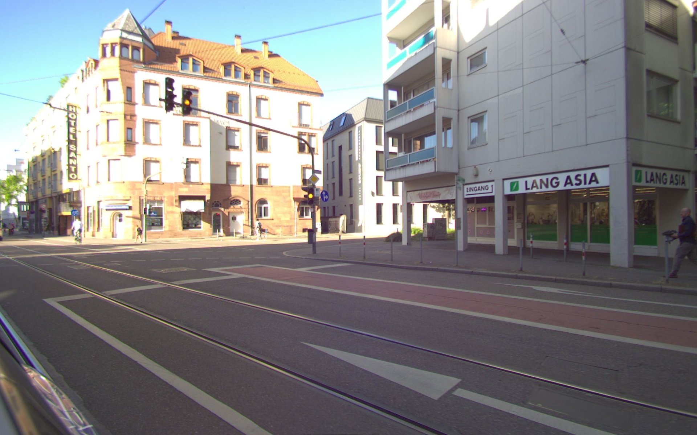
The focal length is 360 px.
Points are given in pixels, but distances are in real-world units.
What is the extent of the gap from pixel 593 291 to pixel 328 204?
13.4 metres

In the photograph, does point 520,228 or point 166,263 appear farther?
point 520,228

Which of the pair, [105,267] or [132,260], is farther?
[132,260]

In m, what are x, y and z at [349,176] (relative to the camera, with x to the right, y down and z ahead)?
(0.88, -5.00, 47.06)

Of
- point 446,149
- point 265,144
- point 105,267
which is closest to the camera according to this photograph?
point 105,267

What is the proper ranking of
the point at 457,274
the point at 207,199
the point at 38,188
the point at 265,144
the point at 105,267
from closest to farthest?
the point at 457,274, the point at 105,267, the point at 207,199, the point at 265,144, the point at 38,188

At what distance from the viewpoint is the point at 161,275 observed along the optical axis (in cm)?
1038

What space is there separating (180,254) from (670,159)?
20.3 m

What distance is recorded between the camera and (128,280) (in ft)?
31.4

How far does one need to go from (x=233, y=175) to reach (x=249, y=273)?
28096 millimetres

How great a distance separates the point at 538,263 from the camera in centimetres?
1265

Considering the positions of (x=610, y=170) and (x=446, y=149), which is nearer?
(x=610, y=170)

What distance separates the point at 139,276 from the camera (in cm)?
1026

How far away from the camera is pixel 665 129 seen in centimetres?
1209

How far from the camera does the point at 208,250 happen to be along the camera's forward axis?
69.6 feet

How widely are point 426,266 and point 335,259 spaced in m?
4.46

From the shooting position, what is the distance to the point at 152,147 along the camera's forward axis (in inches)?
1337

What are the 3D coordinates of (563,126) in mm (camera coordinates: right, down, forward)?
(7843, -3122, 12910)

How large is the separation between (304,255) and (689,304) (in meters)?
13.6

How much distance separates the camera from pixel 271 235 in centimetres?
3861

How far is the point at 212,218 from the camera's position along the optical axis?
1436 inches

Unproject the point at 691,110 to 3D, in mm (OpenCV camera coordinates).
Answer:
(12359, -3644, 12851)

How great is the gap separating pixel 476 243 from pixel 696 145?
11136 mm
